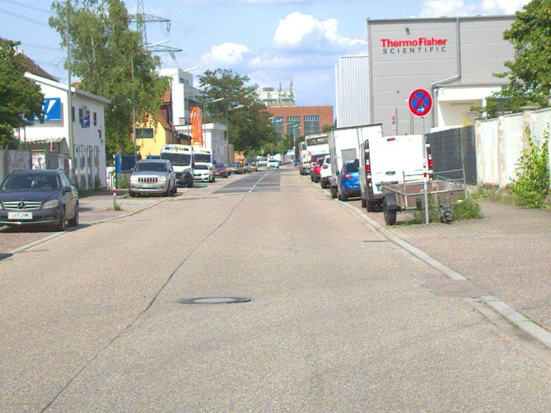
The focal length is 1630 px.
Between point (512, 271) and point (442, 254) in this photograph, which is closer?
point (512, 271)

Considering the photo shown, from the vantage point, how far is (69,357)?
1295 cm

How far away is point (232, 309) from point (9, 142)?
119 ft

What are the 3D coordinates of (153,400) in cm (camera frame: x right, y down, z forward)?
(-78, 123, 1046)

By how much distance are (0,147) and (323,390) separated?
139 ft

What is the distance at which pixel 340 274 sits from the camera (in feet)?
68.8

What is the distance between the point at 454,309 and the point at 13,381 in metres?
5.94

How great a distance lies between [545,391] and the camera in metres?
10.7

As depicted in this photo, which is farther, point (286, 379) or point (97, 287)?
point (97, 287)

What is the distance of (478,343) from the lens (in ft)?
44.0

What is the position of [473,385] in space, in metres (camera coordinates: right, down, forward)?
(1.33, 1.20, 11.01)

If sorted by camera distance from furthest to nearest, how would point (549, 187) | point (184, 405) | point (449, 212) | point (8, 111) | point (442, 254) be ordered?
point (8, 111) → point (549, 187) → point (449, 212) → point (442, 254) → point (184, 405)

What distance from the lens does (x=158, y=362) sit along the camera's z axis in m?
12.4

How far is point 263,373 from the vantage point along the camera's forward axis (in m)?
11.7

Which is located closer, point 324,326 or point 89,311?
point 324,326

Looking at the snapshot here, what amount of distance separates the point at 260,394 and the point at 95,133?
64318mm

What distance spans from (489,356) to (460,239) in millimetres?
15645

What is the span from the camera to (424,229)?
32419mm

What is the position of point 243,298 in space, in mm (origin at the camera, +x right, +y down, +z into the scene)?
(-345, 1002, 17831)

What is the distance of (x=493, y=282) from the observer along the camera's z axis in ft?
63.3

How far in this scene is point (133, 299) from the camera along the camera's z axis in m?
18.2

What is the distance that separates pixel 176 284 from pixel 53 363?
739cm

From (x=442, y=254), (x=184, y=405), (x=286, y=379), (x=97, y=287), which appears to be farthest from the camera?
(x=442, y=254)
